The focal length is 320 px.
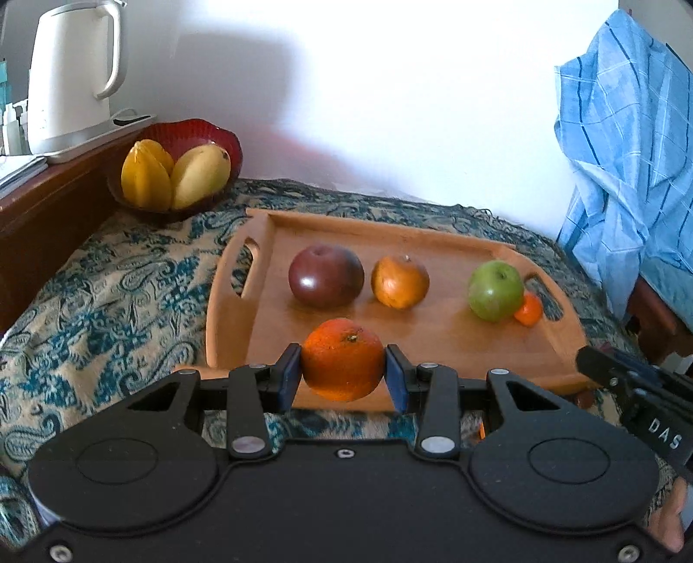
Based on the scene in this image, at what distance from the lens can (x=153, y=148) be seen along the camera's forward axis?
1.133 feet

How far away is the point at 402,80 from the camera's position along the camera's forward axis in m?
0.554

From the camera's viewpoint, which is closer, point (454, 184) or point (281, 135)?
point (281, 135)

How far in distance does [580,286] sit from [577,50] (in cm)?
55.6

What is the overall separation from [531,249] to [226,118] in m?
0.652

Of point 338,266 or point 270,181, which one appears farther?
point 270,181

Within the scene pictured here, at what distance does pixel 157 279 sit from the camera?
0.291m

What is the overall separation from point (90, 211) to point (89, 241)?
0.203ft

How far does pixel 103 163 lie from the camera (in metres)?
0.391

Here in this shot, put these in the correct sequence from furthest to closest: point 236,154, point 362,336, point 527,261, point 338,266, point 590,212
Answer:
point 590,212
point 236,154
point 527,261
point 338,266
point 362,336

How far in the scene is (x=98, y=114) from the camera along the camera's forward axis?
36.3 cm

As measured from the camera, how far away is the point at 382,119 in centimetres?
60.1

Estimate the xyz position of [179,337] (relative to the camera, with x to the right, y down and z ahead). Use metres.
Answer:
(-0.135, 0.052, 0.236)

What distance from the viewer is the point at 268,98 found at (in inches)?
22.42

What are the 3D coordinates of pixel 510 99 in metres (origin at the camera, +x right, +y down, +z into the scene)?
(0.359, -0.378, 0.559)

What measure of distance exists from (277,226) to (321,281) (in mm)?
160

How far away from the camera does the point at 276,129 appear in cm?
60.6

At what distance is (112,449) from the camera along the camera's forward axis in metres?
0.048

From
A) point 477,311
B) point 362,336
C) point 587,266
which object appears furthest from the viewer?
point 587,266

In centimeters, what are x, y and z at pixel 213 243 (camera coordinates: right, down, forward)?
(-15.5, -3.6, 35.8)

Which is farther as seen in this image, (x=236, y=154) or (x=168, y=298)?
(x=236, y=154)

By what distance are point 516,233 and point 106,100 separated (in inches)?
30.81

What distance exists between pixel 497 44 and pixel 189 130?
0.628 m
